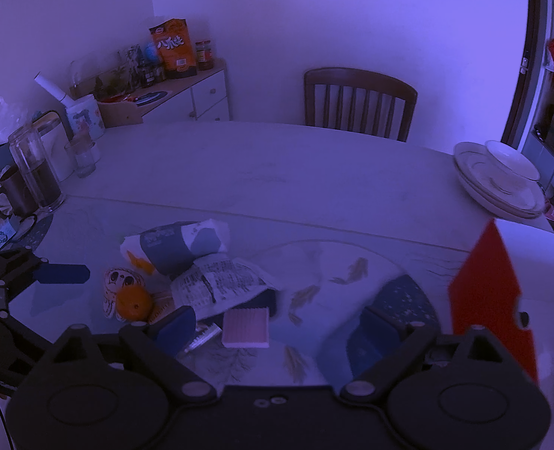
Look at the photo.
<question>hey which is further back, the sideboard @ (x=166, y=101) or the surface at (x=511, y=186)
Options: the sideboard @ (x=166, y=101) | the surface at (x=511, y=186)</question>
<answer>the sideboard @ (x=166, y=101)</answer>
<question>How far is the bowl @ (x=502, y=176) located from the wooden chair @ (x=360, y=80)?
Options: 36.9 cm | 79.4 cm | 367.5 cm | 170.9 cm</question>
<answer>79.4 cm</answer>
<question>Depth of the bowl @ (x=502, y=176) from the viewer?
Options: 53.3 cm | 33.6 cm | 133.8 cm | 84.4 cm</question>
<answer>33.6 cm</answer>
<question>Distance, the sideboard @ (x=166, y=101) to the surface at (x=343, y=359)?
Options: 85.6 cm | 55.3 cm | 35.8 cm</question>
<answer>85.6 cm</answer>
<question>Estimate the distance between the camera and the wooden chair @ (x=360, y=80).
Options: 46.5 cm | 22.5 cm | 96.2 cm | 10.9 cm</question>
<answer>96.2 cm</answer>
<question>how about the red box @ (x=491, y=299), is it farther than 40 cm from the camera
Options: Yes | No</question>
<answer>No</answer>
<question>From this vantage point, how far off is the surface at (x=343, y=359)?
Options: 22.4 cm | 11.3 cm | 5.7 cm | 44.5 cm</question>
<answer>22.4 cm</answer>
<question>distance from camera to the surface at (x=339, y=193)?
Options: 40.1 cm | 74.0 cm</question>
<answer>40.1 cm</answer>
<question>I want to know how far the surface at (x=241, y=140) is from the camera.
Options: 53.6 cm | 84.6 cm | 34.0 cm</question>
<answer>53.6 cm</answer>
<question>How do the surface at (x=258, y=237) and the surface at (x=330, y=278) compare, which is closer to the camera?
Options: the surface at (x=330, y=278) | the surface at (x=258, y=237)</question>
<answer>the surface at (x=330, y=278)</answer>
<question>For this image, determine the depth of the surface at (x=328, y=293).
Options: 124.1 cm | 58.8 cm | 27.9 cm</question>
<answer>27.9 cm</answer>
